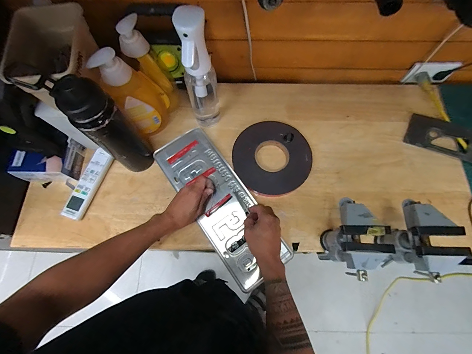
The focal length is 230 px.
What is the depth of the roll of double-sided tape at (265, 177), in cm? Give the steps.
Edge pixels: (231, 157), (312, 157)
Real size across the line of sight ≈ 19.9 cm
Apparent size = 312 - 231 = 81 px
Distance = focal length × real size / apparent size = 230 × 19.9 / 81 = 56.5 cm
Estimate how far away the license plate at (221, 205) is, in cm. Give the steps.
Edge pixels: (168, 142), (261, 282)
Real size across the line of sight ≈ 38.9 cm
Apparent size = √((261 - 168)² + (282 - 142)²) = 168 px
Distance = focal length × real size / apparent size = 230 × 38.9 / 168 = 53.3 cm
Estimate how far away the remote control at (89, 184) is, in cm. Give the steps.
Edge pixels: (106, 152), (69, 218)
Real size across the line of sight ≈ 18.1 cm
Apparent size = √((106 - 69)² + (218 - 152)²) = 76 px
Distance = focal length × real size / apparent size = 230 × 18.1 / 76 = 54.8 cm
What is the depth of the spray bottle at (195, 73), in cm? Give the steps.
Edge pixels: (186, 4), (209, 126)
Real size across the line of sight ≈ 26.3 cm
Apparent size = √((209 - 186)² + (126 - 4)²) = 124 px
Distance = focal length × real size / apparent size = 230 × 26.3 / 124 = 48.8 cm
